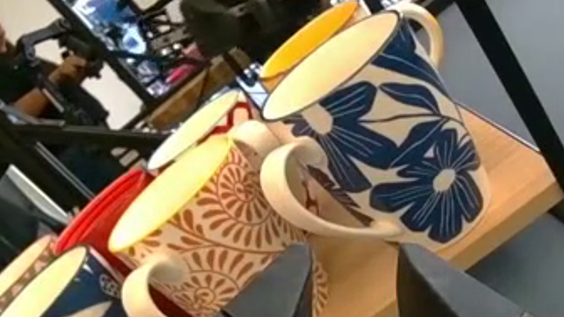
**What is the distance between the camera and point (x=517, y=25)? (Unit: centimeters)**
51.0

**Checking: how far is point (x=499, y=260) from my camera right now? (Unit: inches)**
11.8

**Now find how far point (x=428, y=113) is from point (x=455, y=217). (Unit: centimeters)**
5.8

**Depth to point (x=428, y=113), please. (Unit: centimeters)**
24.9

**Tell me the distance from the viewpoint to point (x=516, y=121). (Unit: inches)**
15.5

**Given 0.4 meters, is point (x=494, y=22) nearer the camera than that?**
yes

